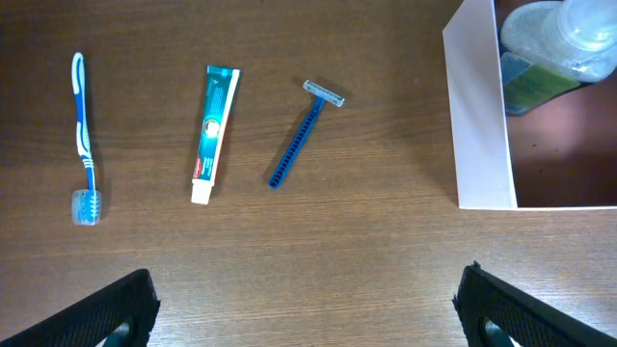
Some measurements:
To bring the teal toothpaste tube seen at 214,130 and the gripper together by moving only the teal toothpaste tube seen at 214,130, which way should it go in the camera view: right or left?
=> right
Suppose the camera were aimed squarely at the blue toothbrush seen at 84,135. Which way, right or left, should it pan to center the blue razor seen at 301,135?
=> right
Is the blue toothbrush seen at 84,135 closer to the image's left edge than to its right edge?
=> yes
